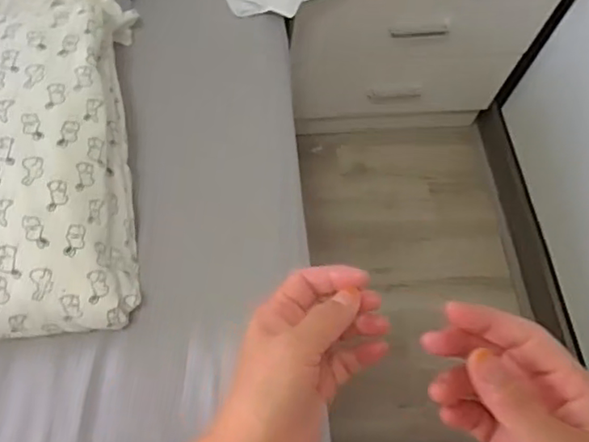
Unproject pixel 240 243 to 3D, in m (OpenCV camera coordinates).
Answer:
(-0.071, 0.027, 0.713)

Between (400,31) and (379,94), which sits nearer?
(400,31)

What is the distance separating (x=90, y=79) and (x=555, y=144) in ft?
2.84

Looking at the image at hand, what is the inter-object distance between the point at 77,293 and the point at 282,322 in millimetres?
299

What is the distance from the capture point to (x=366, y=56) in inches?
42.23

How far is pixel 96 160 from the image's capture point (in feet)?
2.00

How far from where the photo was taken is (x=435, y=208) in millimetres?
1319

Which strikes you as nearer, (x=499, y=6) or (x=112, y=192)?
(x=112, y=192)

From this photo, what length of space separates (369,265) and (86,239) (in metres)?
0.79

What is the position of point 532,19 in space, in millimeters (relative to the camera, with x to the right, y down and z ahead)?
(392, -346, 1050)

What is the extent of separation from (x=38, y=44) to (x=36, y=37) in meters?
0.01

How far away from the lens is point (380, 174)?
1346 millimetres

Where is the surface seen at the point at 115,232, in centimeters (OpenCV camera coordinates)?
(-20.5, 1.3, 62.8)

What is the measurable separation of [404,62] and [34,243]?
0.80 m

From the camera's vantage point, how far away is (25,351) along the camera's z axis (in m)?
0.60

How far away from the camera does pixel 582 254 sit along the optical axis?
1.10 metres

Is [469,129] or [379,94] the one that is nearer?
[379,94]

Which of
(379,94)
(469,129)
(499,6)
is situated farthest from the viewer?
(469,129)

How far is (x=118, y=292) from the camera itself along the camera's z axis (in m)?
0.59

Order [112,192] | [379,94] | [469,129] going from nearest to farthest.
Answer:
[112,192] → [379,94] → [469,129]

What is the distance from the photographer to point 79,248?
22.40 inches

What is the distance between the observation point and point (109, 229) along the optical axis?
0.62 meters

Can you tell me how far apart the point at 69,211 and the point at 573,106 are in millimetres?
898
